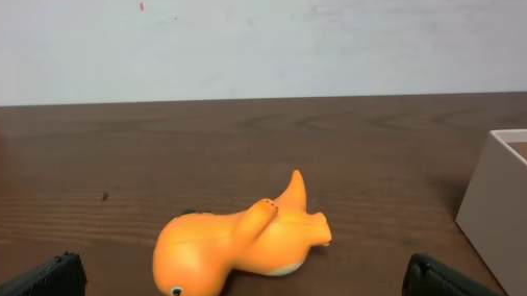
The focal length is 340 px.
### How far to the left or right of where the gripper is pointing is the orange toy located at (258, 240) (cm)? Count left as positive.
-1.5

### Distance from the jaw tips to the orange toy located at (258, 240) along the approach axis (cm)?
12.6

